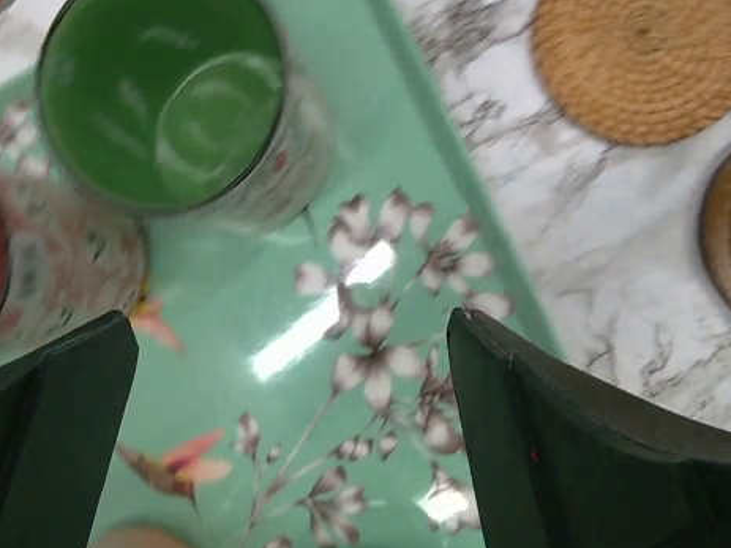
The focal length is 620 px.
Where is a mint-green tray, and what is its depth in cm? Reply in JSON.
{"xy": [291, 439], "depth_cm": 32.8}
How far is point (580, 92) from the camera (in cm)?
30.7
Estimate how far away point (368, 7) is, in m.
0.328
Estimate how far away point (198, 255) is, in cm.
34.1
